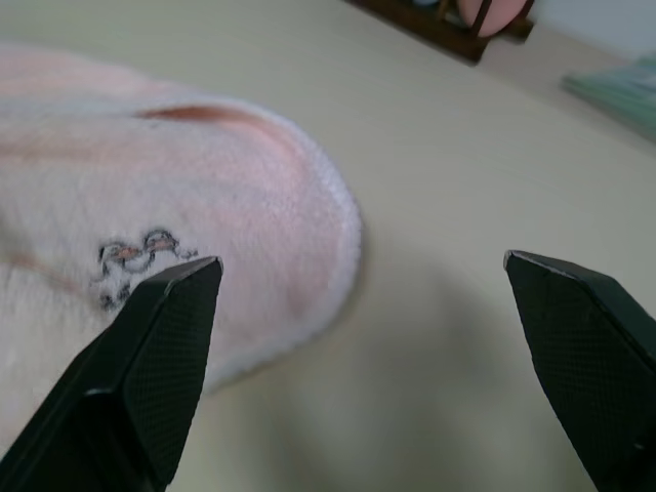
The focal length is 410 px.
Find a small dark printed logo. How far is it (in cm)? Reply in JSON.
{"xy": [126, 261], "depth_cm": 15.5}
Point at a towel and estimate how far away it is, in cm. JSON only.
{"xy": [135, 174], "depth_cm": 18.6}
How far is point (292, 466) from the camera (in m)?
0.118
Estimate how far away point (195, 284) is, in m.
0.085
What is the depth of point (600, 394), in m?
0.067
